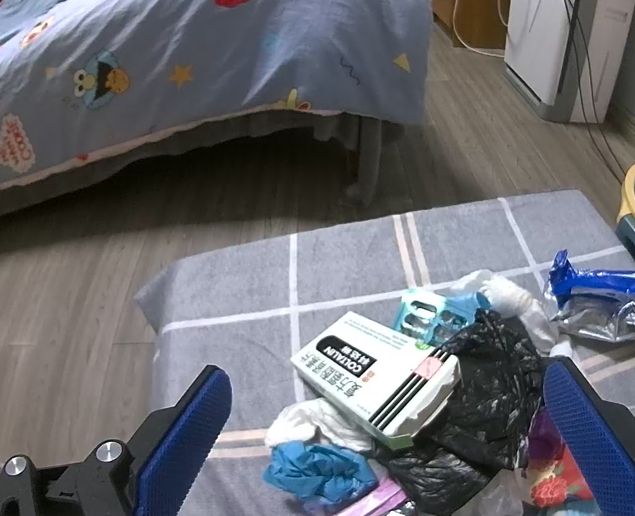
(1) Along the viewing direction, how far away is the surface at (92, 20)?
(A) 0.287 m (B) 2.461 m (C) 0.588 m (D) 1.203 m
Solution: (C)
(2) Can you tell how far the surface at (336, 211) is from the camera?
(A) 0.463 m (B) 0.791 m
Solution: (B)
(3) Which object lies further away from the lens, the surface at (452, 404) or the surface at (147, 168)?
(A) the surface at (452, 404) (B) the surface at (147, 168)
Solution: (B)
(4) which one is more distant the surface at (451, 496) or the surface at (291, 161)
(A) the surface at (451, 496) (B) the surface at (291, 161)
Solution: (B)
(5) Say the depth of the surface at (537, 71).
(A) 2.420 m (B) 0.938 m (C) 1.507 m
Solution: (B)
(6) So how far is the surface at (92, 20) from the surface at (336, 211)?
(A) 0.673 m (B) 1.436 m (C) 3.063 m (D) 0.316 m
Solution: (A)
